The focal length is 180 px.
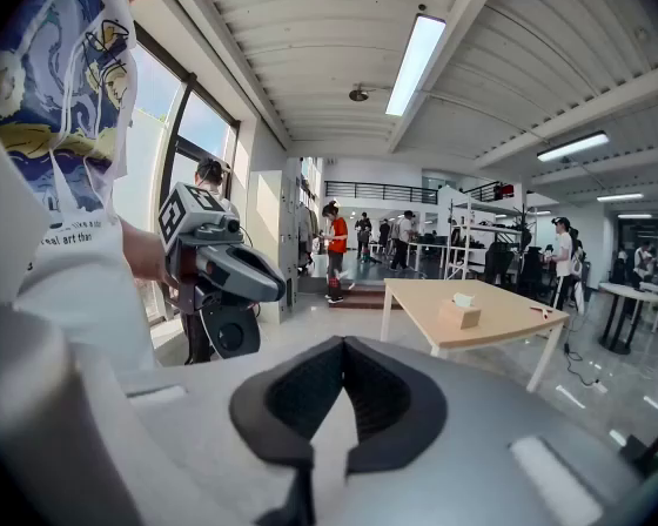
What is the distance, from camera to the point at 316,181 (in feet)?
16.582

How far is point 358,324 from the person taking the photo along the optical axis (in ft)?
7.350

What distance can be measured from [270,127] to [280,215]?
1.523 meters

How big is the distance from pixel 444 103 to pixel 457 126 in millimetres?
590

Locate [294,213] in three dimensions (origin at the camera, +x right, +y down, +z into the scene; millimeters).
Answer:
(-507, -714, 2470)

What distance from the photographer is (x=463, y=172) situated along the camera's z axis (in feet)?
8.698

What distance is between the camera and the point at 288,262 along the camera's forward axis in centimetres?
237.8

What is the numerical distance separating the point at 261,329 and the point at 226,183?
179.6cm

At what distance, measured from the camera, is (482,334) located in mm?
555

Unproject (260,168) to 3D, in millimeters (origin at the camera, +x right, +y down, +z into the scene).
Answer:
(-955, -1260, 2139)

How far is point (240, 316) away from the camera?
934 mm

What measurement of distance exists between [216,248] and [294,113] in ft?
9.432

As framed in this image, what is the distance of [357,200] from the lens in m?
5.013

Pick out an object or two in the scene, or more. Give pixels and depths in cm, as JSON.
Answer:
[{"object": "tissue box", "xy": [461, 312], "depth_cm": 62.7}]

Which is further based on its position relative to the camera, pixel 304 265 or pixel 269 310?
pixel 304 265

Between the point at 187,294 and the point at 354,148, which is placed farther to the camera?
the point at 354,148

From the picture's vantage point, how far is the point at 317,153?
2883mm

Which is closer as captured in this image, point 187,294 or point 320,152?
point 187,294
